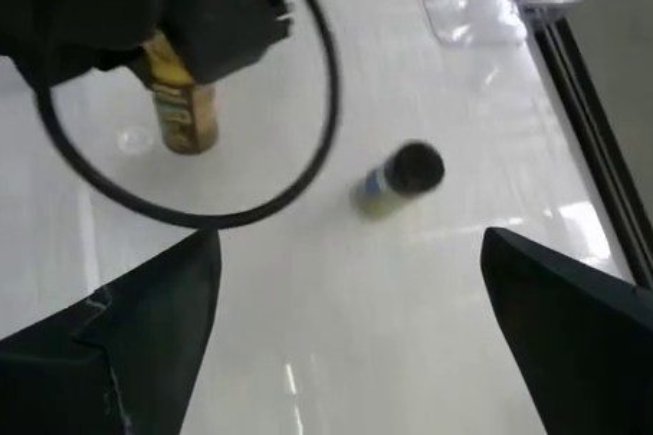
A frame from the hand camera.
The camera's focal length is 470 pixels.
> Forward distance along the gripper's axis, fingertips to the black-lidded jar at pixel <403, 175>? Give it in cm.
25.5
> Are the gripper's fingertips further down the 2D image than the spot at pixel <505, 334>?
no
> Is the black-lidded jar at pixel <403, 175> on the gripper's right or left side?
right
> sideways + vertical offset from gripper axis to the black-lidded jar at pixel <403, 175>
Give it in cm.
right 5.8, then down 7.7
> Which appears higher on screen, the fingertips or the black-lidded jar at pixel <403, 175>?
the black-lidded jar at pixel <403, 175>
